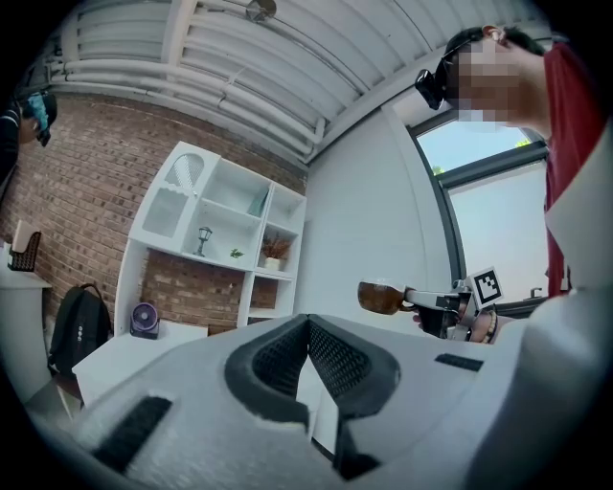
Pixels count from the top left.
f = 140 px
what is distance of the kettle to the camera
I can't spot any kettle.
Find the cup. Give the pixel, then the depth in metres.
(380, 297), 0.270 m
